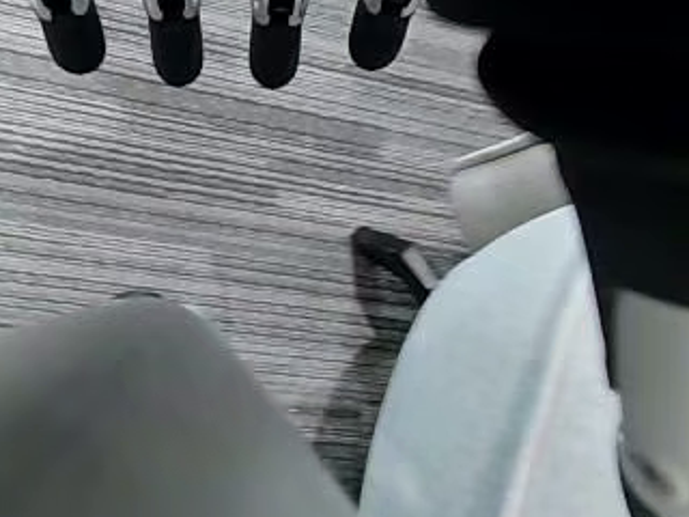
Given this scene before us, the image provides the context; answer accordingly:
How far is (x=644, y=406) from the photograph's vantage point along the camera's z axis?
10.1 cm

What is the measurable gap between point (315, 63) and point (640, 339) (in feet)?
1.666

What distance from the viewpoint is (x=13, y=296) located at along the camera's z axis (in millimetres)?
463

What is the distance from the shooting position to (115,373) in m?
0.136

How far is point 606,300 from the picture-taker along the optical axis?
94 mm

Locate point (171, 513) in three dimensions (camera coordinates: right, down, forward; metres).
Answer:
(-0.028, 0.042, 0.110)

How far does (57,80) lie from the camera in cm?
48.8

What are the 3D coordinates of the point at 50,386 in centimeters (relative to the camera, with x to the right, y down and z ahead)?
(-5.6, 2.4, 12.4)

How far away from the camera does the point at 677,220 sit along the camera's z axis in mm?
74

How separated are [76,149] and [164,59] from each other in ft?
1.068

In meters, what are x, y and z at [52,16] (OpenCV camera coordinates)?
(-0.070, -0.058, 0.153)

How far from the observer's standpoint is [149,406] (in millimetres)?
131

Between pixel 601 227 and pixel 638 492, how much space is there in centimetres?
5.4

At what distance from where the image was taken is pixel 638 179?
0.245ft

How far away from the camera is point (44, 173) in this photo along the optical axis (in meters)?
0.478

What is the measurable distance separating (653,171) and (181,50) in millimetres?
157
